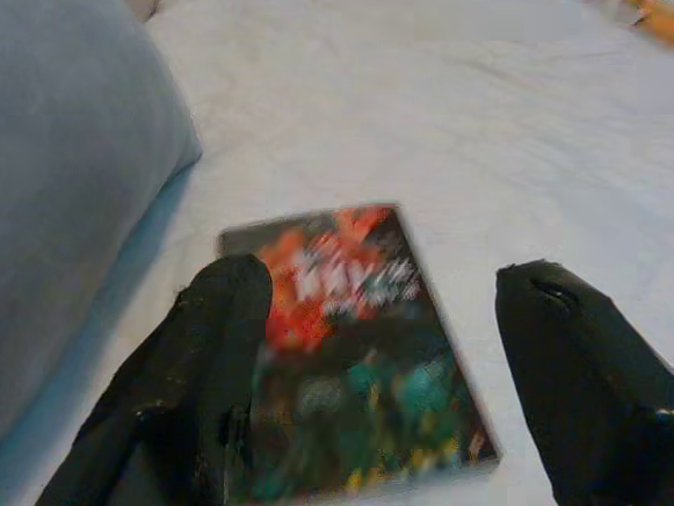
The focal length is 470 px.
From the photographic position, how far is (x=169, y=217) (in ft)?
1.174

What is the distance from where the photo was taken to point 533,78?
21.60 inches

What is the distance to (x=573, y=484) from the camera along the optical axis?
0.232ft

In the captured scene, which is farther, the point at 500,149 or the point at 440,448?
the point at 500,149

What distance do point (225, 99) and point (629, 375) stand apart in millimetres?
498

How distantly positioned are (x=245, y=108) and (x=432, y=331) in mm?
322

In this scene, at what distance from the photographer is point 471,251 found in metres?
0.340

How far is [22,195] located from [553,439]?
227mm

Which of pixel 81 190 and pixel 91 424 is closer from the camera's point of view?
pixel 91 424

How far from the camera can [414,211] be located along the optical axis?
371mm

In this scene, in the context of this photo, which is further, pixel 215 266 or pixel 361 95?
pixel 361 95

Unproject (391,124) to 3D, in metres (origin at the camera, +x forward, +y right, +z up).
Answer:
(0.467, 0.054, 0.128)

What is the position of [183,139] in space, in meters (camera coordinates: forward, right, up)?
(0.388, -0.127, 0.093)

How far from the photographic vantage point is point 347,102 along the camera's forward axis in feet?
1.634

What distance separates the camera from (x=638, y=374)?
0.205ft

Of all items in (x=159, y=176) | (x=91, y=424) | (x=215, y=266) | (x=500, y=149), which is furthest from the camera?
(x=500, y=149)

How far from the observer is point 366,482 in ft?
0.736

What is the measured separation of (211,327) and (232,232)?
277 mm

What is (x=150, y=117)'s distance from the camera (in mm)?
322

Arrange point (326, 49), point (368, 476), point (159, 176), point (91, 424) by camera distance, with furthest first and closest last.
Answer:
1. point (326, 49)
2. point (159, 176)
3. point (368, 476)
4. point (91, 424)

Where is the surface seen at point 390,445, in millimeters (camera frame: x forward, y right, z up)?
(236, 27, -96)

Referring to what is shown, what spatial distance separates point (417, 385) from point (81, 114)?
0.232m

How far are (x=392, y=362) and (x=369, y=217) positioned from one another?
120 mm
